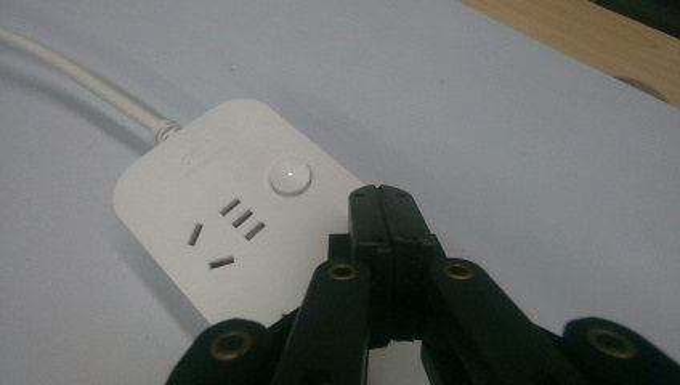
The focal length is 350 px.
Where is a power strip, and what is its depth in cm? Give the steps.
Pixel: (230, 199)
Edge pixels: (168, 275), (317, 148)
Apparent size = sqrt((317 - 168)^2 + (275 - 148)^2) = 196 px
Actual size ≈ 6.5 cm
Depth = focal length * actual size / apparent size = 350 * 6.5 / 196 = 11.6 cm
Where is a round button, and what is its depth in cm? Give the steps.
Pixel: (291, 172)
Edge pixels: (270, 177), (310, 177)
Apparent size = 310 - 270 = 40 px
Actual size ≈ 1.4 cm
Depth = focal length * actual size / apparent size = 350 * 1.4 / 40 = 12.2 cm
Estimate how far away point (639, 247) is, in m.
0.149
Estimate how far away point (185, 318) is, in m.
0.130
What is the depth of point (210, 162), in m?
0.126
